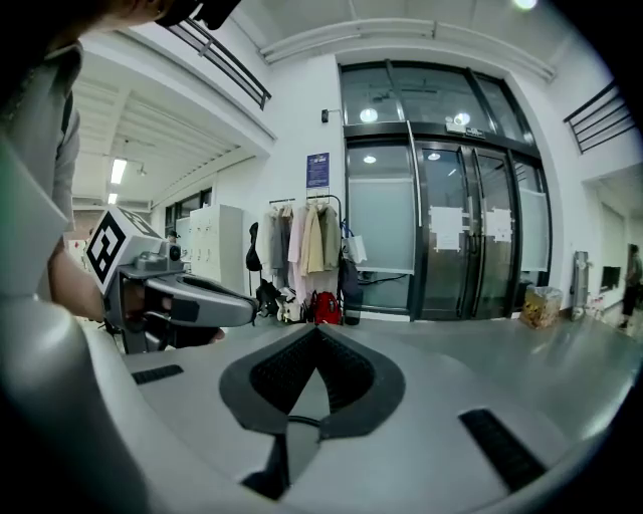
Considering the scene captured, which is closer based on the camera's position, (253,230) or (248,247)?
(253,230)

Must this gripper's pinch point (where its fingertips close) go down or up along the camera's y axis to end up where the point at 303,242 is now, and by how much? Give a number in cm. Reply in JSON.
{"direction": "up", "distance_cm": 13.4}

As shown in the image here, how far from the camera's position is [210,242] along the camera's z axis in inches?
74.95

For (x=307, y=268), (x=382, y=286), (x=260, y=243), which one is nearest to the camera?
(x=307, y=268)

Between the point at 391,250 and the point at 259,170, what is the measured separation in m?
2.213

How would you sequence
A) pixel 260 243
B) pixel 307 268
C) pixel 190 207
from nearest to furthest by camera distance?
pixel 307 268 → pixel 260 243 → pixel 190 207

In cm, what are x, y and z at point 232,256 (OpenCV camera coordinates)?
(-125.2, 7.3, 205.4)

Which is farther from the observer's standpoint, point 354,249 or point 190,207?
point 190,207

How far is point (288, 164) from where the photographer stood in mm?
1880

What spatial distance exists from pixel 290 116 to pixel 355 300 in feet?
9.478

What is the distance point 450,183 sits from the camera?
1508 millimetres

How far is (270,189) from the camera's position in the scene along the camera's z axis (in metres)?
2.005

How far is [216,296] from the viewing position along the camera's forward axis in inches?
4.75

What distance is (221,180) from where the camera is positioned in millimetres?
2370

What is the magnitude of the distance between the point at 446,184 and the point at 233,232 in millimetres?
3012

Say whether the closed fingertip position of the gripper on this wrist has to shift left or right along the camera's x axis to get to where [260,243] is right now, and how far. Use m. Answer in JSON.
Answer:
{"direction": "left", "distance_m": 0.614}

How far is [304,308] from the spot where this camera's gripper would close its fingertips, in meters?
1.639

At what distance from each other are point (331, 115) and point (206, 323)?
243.3cm

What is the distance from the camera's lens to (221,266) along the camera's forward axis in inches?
74.41

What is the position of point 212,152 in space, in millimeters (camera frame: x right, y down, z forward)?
(-1851, -1744, 2059)

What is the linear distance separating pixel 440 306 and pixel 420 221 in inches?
46.37

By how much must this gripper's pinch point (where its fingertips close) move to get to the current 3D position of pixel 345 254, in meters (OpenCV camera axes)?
(0.279, -0.023, 1.420)

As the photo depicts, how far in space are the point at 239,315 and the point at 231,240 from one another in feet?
7.384

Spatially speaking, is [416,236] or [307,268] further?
[416,236]

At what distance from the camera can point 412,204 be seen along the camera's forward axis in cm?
174.3

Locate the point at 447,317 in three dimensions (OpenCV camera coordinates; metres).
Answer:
(1.764, 0.906, 1.609)

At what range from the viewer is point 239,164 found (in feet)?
7.218
